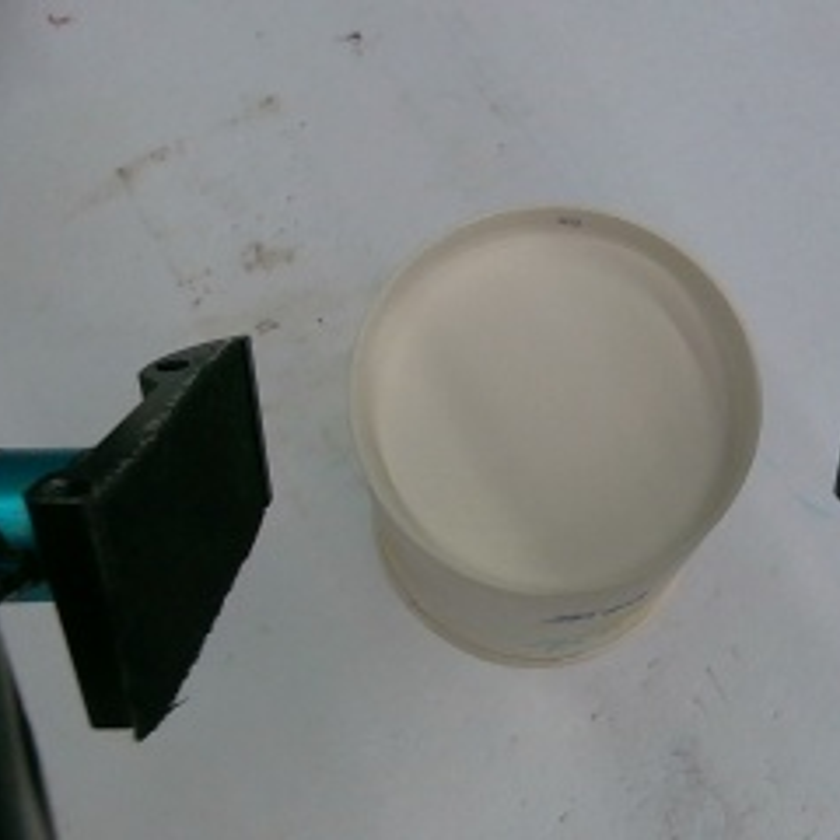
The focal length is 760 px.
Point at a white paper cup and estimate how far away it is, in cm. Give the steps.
Location: (568, 372)
Edges: (375, 302), (696, 545)
Span in the image = sqrt((696 - 375)**2 + (545 - 302)**2) = 403 px
Physical span ~ 5.3 cm
Distance = focal length * physical span / span in the image = 760 * 5.3 / 403 = 10.0 cm
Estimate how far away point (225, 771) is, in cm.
25.3
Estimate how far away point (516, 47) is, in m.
0.34
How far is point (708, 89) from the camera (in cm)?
33.4
